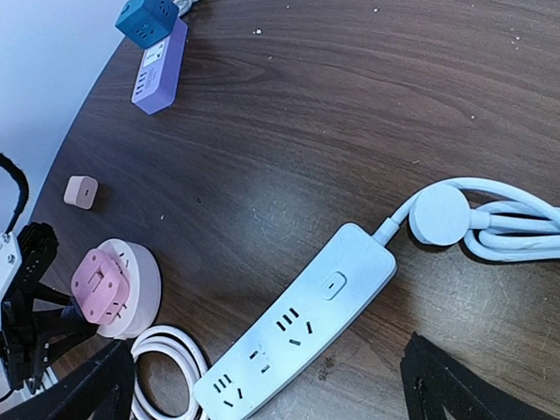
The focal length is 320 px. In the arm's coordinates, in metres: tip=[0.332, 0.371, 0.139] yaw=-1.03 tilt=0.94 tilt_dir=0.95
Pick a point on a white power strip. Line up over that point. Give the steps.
White power strip: pixel (296, 335)
Spot straight below the gripper: (358, 339)
Error right in the image ~ -0.032 m
Error up in the image ~ 0.007 m
Image right, in the arm's axes = (cos(yaw), sin(yaw)) = (cos(-1.03), sin(-1.03)) = (0.515, -0.857)
Image up, in the arm's axes = (-sin(yaw), cos(yaw)) = (0.857, 0.515)
Move = error right * image right + error up * image up = -0.032 * (0.515, -0.857) + 0.007 * (0.857, 0.515) = (-0.010, 0.031) m
New position = tip + move = (0.332, 0.371) + (-0.010, 0.031) = (0.322, 0.402) m
Distance to move = sqrt((-0.010)**2 + 0.031**2) = 0.033 m
Lined up already (within 0.02 m)? 0.033 >= 0.02, so no
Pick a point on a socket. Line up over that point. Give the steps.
Socket: pixel (141, 288)
Spot straight below the gripper: (358, 339)
Error right in the image ~ -0.181 m
Error up in the image ~ 0.042 m
Image right, in the arm's axes = (cos(yaw), sin(yaw)) = (cos(-1.03), sin(-1.03)) = (0.515, -0.857)
Image up, in the arm's axes = (-sin(yaw), cos(yaw)) = (0.857, 0.515)
Move = error right * image right + error up * image up = -0.181 * (0.515, -0.857) + 0.042 * (0.857, 0.515) = (-0.057, 0.177) m
New position = tip + move = (0.332, 0.371) + (-0.057, 0.177) = (0.275, 0.548) m
Distance to move = sqrt((-0.057)**2 + 0.177**2) = 0.186 m
Lined up already (within 0.02 m)? 0.186 >= 0.02, so no
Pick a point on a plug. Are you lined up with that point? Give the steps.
Plug: pixel (101, 285)
Spot straight below the gripper: (358, 339)
Error right in the image ~ -0.213 m
Error up in the image ~ 0.042 m
Image right, in the arm's axes = (cos(yaw), sin(yaw)) = (cos(-1.03), sin(-1.03)) = (0.515, -0.857)
Image up, in the arm's axes = (-sin(yaw), cos(yaw)) = (0.857, 0.515)
Move = error right * image right + error up * image up = -0.213 * (0.515, -0.857) + 0.042 * (0.857, 0.515) = (-0.074, 0.204) m
New position = tip + move = (0.332, 0.371) + (-0.074, 0.204) = (0.258, 0.575) m
Distance to move = sqrt((-0.074)**2 + 0.204**2) = 0.217 m
Lined up (within 0.02 m)? 0.217 >= 0.02, so no
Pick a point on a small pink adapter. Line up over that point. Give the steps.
Small pink adapter: pixel (81, 192)
Spot straight below the gripper: (358, 339)
Error right in the image ~ -0.327 m
Error up in the image ~ 0.168 m
Image right, in the arm's axes = (cos(yaw), sin(yaw)) = (cos(-1.03), sin(-1.03)) = (0.515, -0.857)
Image up, in the arm's axes = (-sin(yaw), cos(yaw)) = (0.857, 0.515)
Move = error right * image right + error up * image up = -0.327 * (0.515, -0.857) + 0.168 * (0.857, 0.515) = (-0.024, 0.367) m
New position = tip + move = (0.332, 0.371) + (-0.024, 0.367) = (0.308, 0.738) m
Distance to move = sqrt((-0.024)**2 + 0.367**2) = 0.368 m
Lined up already (within 0.02 m)? 0.368 >= 0.02, so no
